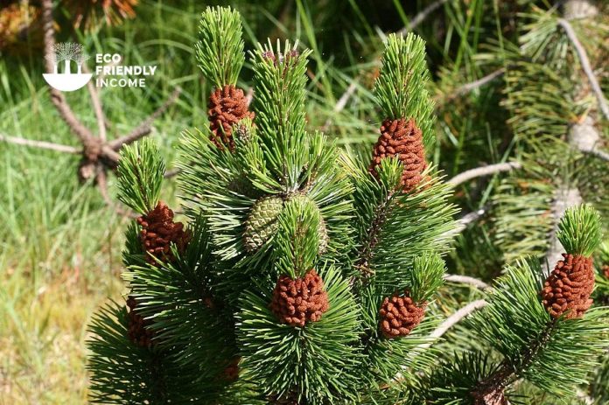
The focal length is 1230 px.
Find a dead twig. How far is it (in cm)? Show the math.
Position in the image: (585, 66)
Endpoints: (563, 18), (608, 118)
Size in pixels = √((608 - 563)² + (118 - 18)²) = 110 px
Real size ≈ 9.9 cm
Distance = focal length · real size / size in pixels = 1230 · 9.9 / 110 = 110.7 cm
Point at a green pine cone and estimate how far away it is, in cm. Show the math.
Position in the image: (321, 223)
Endpoints: (303, 194), (327, 248)
Size in pixels = √((327 - 303)² + (248 - 194)²) = 59 px
Real size ≈ 3.6 cm
Distance = focal length · real size / size in pixels = 1230 · 3.6 / 59 = 75.1 cm
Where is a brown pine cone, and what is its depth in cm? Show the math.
Position in the image: (402, 149)
Endpoints: (390, 120), (415, 186)
Size in pixels = √((415 - 390)² + (186 - 120)²) = 71 px
Real size ≈ 4.3 cm
Distance = focal length · real size / size in pixels = 1230 · 4.3 / 71 = 74.5 cm
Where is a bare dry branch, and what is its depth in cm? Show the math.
Position in the image: (483, 171)
Endpoints: (447, 181), (519, 163)
Size in pixels = √((519 - 447)² + (181 - 163)²) = 74 px
Real size ≈ 6.6 cm
Distance = focal length · real size / size in pixels = 1230 · 6.6 / 74 = 109.7 cm
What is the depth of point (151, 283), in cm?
76.5
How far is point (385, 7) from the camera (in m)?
1.632
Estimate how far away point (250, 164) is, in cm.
72.2
